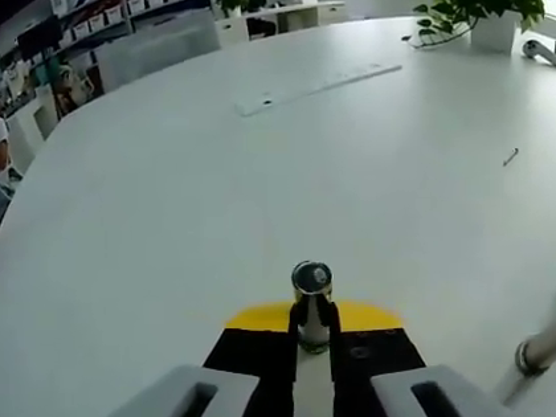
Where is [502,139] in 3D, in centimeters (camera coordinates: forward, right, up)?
(22.0, 23.6, 6.8)

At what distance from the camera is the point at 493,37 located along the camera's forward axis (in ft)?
1.53

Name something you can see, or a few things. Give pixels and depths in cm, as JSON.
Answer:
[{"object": "bare upright steel pin", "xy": [313, 283], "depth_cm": 9.1}]

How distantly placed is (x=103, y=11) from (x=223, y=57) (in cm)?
471.0

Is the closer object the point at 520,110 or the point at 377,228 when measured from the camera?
the point at 377,228

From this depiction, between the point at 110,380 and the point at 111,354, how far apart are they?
1.9 centimetres

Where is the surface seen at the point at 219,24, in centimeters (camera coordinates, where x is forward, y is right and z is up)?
(223.2, -61.5, 173.3)

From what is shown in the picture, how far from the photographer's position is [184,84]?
54.1cm

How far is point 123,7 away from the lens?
324.9 centimetres

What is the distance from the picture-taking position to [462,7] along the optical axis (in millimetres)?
435

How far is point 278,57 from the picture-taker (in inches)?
22.38

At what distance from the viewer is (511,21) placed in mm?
383

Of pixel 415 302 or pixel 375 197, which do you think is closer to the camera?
pixel 415 302

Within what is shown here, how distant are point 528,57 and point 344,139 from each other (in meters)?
0.75

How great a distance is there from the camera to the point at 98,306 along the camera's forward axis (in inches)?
6.52

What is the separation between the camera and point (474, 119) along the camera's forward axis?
255 millimetres

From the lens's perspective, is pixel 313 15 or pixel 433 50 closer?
pixel 433 50

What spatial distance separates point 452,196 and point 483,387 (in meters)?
0.14
